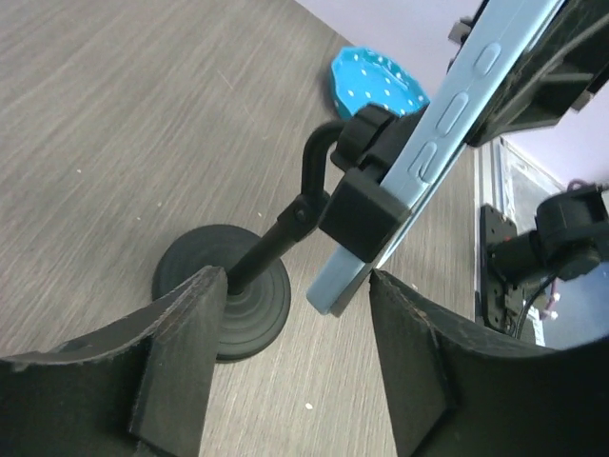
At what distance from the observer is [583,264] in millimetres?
398

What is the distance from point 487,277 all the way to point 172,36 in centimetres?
47.1

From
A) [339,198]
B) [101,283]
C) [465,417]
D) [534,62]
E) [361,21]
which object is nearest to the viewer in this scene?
[465,417]

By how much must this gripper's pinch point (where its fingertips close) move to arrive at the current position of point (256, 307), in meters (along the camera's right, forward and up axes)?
(-0.036, 0.150, -0.044)

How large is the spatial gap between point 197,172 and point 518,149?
63.1cm

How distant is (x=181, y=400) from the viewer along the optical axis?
0.310ft

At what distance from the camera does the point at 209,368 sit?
12.4 cm

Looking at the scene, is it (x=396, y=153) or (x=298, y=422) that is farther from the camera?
(x=298, y=422)

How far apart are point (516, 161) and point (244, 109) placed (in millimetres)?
541

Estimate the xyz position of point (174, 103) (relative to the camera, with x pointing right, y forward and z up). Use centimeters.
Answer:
(-12.8, 36.2, 12.4)

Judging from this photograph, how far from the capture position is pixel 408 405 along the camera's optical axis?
9.8cm

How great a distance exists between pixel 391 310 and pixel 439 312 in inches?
0.78

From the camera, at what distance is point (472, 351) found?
0.068 meters

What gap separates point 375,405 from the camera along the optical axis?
330 mm

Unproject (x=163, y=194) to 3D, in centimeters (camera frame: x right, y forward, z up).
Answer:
(-12.1, 31.6, 3.0)

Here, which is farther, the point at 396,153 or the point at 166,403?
the point at 396,153

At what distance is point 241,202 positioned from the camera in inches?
13.85

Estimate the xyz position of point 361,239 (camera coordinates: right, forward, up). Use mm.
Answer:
(17, 116, -3)

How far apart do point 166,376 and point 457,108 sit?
0.303 ft

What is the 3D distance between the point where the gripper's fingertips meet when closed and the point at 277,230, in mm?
68

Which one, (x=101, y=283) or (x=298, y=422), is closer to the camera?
(x=101, y=283)

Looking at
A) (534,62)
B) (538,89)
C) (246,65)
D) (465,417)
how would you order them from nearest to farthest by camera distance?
(465,417) → (534,62) → (538,89) → (246,65)

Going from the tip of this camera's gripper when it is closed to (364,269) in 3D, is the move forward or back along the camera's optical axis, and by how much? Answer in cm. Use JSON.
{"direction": "back", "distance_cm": 2.0}

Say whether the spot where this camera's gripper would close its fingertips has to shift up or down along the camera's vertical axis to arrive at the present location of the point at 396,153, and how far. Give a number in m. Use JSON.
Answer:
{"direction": "up", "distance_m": 0.043}

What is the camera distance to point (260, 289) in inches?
12.10

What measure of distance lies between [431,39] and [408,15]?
5.4 centimetres

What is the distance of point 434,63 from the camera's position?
2.041 feet
